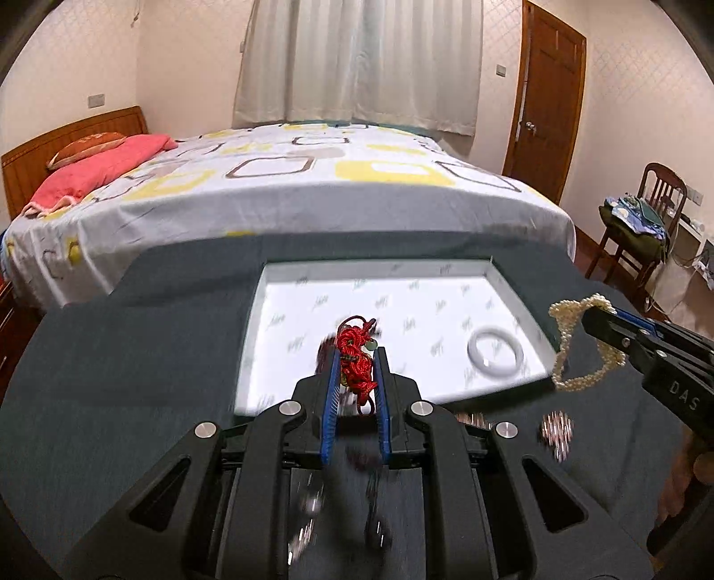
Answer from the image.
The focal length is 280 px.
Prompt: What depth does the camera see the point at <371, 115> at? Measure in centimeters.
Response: 154.3 cm

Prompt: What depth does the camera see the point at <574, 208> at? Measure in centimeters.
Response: 193.9 cm

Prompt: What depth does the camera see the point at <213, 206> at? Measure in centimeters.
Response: 48.1 cm

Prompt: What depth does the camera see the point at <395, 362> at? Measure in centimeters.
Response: 26.6 cm

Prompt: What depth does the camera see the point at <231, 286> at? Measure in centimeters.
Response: 35.6 cm

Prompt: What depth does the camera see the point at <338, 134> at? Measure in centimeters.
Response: 116.3 cm

